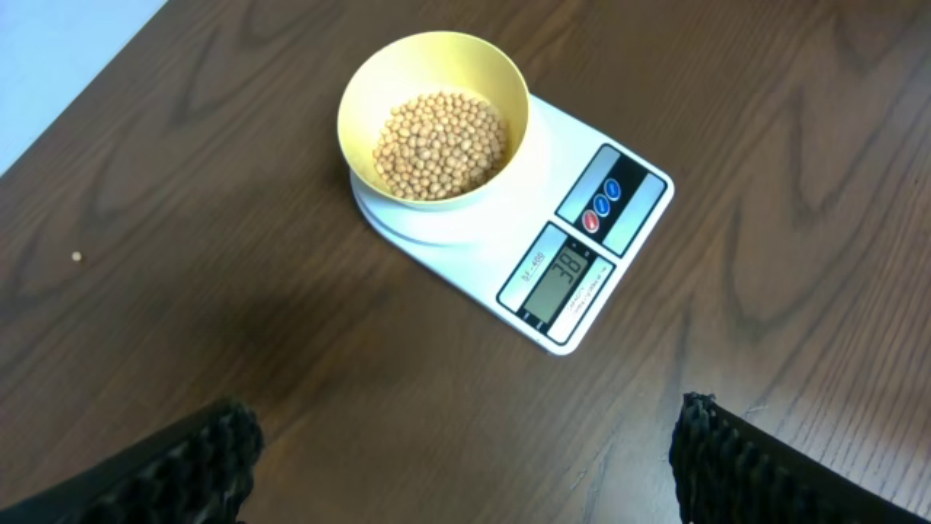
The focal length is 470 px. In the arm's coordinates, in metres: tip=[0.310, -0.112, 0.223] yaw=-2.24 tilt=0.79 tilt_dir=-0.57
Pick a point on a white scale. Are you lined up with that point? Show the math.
White scale: pixel (534, 249)
Going straight down, the gripper lands at: (500, 426)
Gap right in the image ~ 0.024 m
Gap up in the image ~ 0.113 m
Image right, in the arm's axes = (cos(yaw), sin(yaw)) = (cos(-2.24), sin(-2.24)) = (-0.620, -0.784)
Image up, in the arm's axes = (-sin(yaw), cos(yaw)) = (0.784, -0.620)
Move = gap right * image right + gap up * image up = 0.024 * (-0.620, -0.784) + 0.113 * (0.784, -0.620) = (0.074, -0.089) m
Target = tip + move = (0.310, -0.112) + (0.074, -0.089) = (0.384, -0.201) m
Length of the move = sqrt(0.074**2 + (-0.089)**2) = 0.116 m
Lined up (within 0.02 m)? 0.116 >= 0.02, so no
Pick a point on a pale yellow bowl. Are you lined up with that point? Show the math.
Pale yellow bowl: pixel (431, 63)
Going straight down, the gripper lands at: (500, 426)
Gap right in the image ~ -0.043 m
Gap up in the image ~ 0.231 m
Image right, in the arm's axes = (cos(yaw), sin(yaw)) = (cos(-2.24), sin(-2.24)) = (-0.620, -0.784)
Image up, in the arm's axes = (-sin(yaw), cos(yaw)) = (0.784, -0.620)
Move = gap right * image right + gap up * image up = -0.043 * (-0.620, -0.784) + 0.231 * (0.784, -0.620) = (0.208, -0.110) m
Target = tip + move = (0.310, -0.112) + (0.208, -0.110) = (0.518, -0.222) m
Length of the move = sqrt(0.208**2 + (-0.110)**2) = 0.235 m
Lined up (within 0.02 m)? 0.235 >= 0.02, so no
